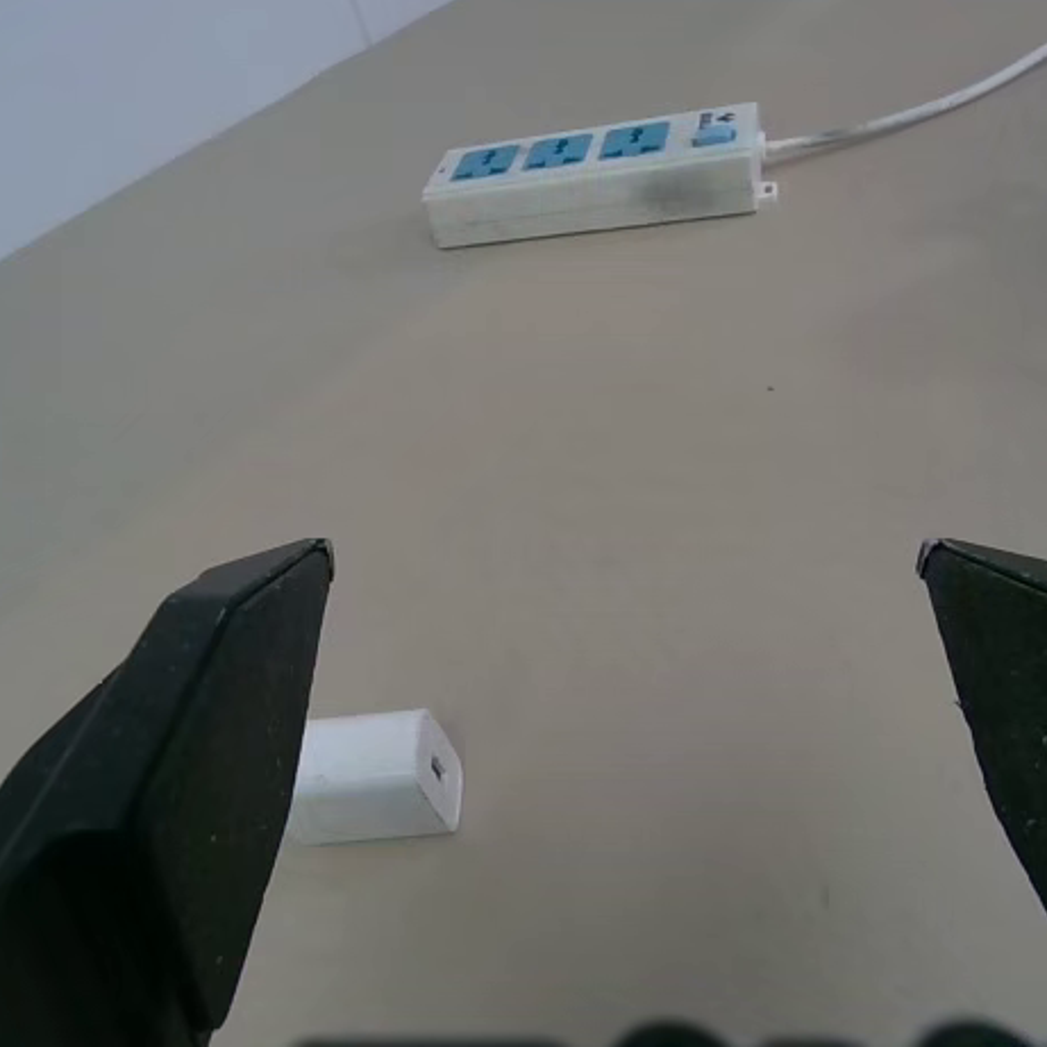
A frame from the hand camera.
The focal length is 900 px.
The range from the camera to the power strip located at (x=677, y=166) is 393 mm.
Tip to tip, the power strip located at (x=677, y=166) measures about 156 mm.
